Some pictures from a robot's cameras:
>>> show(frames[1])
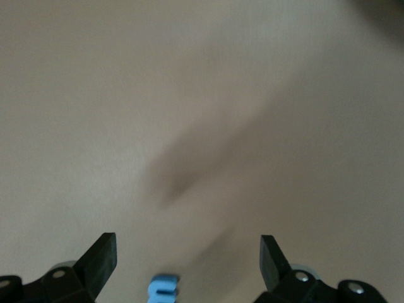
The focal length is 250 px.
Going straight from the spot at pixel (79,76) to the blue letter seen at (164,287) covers 19 centimetres.
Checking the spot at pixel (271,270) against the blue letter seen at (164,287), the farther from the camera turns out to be the blue letter seen at (164,287).
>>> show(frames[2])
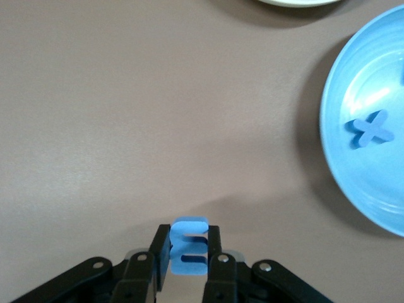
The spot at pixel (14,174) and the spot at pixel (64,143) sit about 5 centimetres from each other.
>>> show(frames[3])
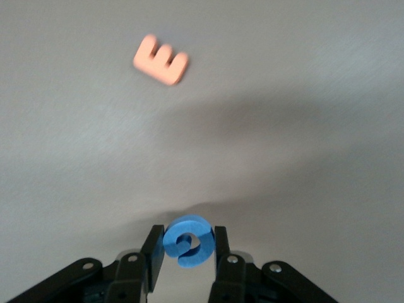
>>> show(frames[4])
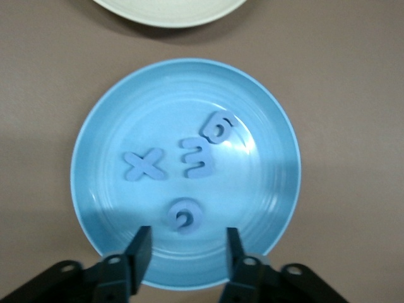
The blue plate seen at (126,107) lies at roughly 20 centimetres from the camera.
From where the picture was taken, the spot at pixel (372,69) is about 27 centimetres away.
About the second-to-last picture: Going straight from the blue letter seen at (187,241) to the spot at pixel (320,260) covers 10 centimetres.
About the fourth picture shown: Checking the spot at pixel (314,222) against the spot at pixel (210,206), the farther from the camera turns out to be the spot at pixel (314,222).
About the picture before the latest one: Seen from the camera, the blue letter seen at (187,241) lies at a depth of 16 centimetres.
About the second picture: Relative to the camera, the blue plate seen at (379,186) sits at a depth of 22 centimetres.
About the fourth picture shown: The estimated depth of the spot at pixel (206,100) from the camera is 22 centimetres.
